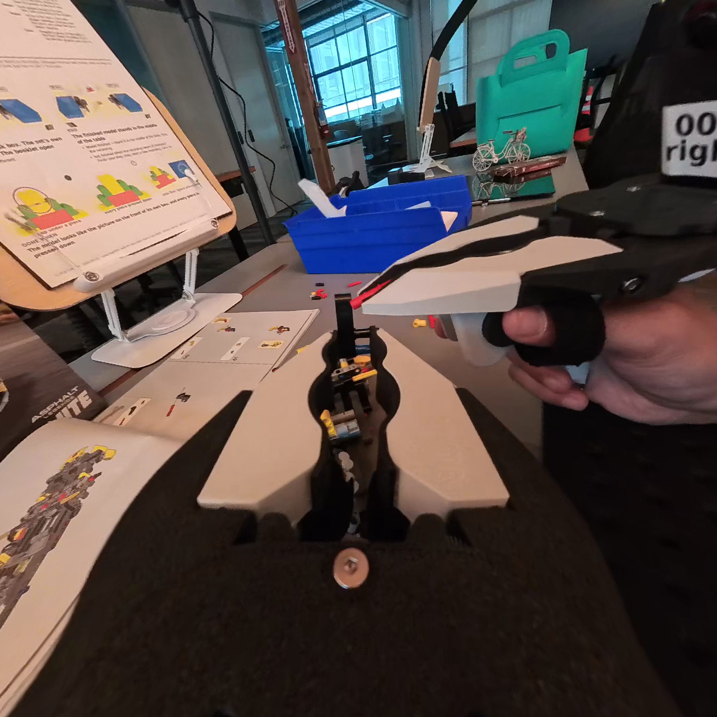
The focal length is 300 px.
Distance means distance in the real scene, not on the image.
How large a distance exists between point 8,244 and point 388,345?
444mm

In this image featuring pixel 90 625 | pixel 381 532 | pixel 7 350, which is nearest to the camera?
pixel 90 625

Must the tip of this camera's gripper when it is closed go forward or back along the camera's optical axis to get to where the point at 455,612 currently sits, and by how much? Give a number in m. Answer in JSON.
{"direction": "back", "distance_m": 0.108}

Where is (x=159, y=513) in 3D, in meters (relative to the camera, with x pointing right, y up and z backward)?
(-0.041, -0.031, -0.061)

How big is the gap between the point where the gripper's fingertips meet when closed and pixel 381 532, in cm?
13.0

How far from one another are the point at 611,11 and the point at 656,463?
23.146 ft

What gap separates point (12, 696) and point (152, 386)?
27.4 centimetres

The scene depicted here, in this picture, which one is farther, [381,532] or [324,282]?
[324,282]

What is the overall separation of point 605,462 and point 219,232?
22.15 inches

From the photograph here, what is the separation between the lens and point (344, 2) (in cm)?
460.4

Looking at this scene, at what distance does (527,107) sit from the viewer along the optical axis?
1.00m

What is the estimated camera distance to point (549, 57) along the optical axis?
3.069ft

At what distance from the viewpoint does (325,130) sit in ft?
13.01

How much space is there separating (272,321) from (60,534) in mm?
317

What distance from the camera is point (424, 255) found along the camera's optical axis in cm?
14.2

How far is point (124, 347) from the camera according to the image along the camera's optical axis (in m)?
0.49

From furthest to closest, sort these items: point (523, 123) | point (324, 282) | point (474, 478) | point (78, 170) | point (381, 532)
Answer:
point (523, 123)
point (324, 282)
point (78, 170)
point (381, 532)
point (474, 478)

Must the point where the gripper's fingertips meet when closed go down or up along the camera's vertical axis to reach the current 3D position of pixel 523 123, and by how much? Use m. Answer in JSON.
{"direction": "up", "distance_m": 0.792}

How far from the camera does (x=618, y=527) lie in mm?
156

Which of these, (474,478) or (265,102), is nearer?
(474,478)

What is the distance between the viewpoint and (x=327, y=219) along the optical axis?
499 mm

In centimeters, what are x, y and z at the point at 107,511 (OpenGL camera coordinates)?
(-19.5, -11.9, -23.5)

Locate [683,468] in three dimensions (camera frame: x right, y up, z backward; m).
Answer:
(0.186, -0.063, -0.172)

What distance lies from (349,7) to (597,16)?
362.7 cm

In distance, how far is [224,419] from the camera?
3.29 inches

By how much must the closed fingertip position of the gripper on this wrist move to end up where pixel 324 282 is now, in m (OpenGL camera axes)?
(-0.063, 0.125, -0.401)
